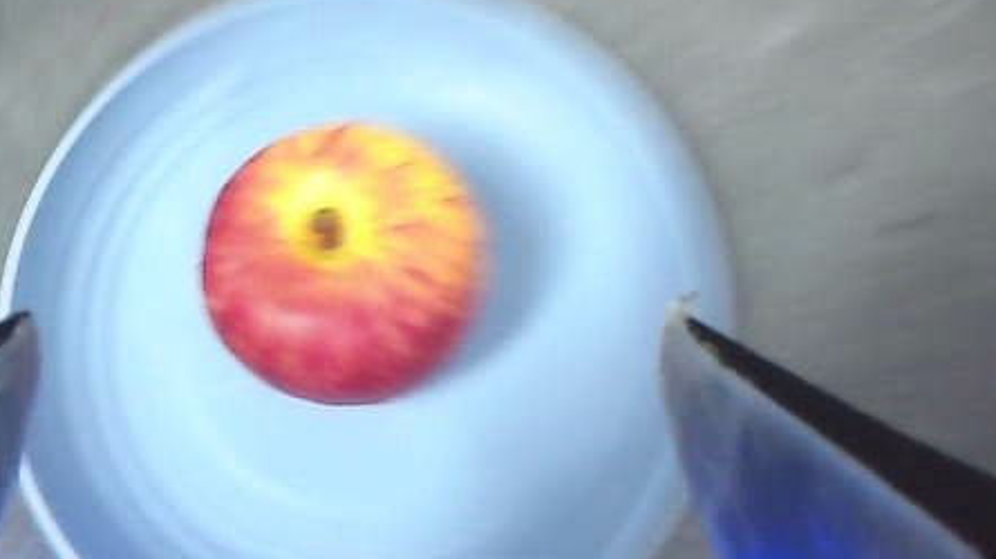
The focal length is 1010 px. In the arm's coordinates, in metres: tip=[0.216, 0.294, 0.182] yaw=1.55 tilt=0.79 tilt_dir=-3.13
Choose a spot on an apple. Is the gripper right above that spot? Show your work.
Apple: pixel (343, 260)
Spot straight below the gripper: (372, 474)
Gap right in the picture: about -0.007 m
Gap up in the picture: about 0.041 m
Picture right, in the arm's axes = (cos(yaw), sin(yaw)) = (cos(1.55), sin(1.55)) = (0.021, 1.000)
Picture up, in the arm's axes = (-sin(yaw), cos(yaw)) = (-1.000, 0.021)
Move = gap right * picture right + gap up * picture up = -0.007 * (0.021, 1.000) + 0.041 * (-1.000, 0.021) = (-0.041, -0.006) m
New position = tip + move = (0.216, 0.294) + (-0.041, -0.006) = (0.175, 0.288) m
Length of the move = sqrt((-0.041)^2 + (-0.006)^2) = 0.041 m
Lined up (within 0.02 m)? 0.041 >= 0.02, so no
